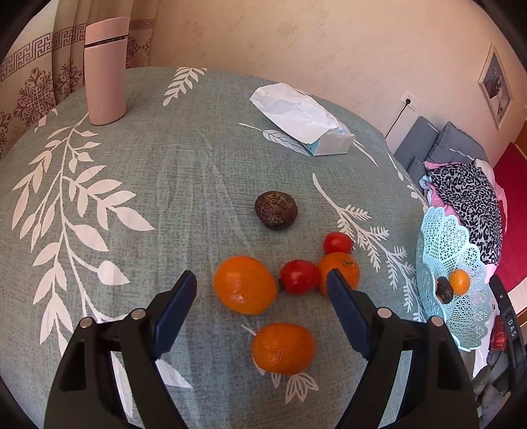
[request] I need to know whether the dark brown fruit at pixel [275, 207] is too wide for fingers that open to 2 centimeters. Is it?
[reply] yep
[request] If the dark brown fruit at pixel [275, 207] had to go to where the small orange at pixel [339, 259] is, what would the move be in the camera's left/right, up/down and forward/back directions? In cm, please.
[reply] right 4.9 centimeters, down 4.2 centimeters, back 2.6 centimeters
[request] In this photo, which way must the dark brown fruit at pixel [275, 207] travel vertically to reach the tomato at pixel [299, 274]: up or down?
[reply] down
